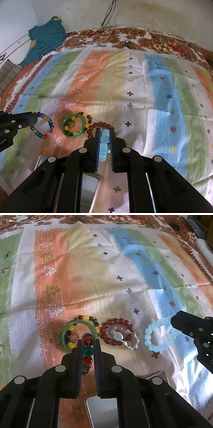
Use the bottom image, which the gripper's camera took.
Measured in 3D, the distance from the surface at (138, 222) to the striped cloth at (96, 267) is 0.571m.
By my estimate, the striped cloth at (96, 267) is 0.357m from the camera.
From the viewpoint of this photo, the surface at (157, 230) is 0.650m away.
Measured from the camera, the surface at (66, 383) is 0.069m away.
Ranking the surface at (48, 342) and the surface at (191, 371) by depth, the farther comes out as the surface at (191, 371).
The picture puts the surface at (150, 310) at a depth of 0.331m.
